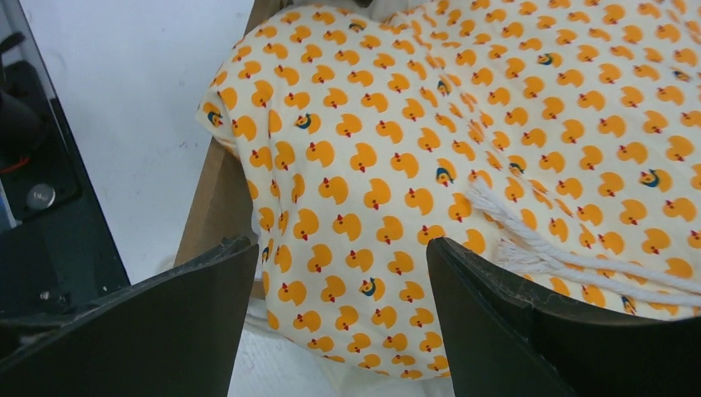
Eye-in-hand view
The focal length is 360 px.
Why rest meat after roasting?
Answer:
Resting lets the juices settle, so less of them run out when the meat is cut.
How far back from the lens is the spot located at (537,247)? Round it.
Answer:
0.22 m
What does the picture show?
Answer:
A cream fabric with a yellow-orange duck print and white cords lies draped over a brown edge on a pale surface, with two dark gripper fingers in front of it.
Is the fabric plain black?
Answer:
No, the fabric is not plain black.
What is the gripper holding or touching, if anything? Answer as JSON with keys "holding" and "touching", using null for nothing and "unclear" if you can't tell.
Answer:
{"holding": null, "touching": "unclear"}
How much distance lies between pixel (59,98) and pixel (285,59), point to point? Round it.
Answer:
0.35 m
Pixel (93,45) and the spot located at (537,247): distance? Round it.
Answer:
0.55 m
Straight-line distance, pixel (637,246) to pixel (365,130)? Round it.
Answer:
0.19 m
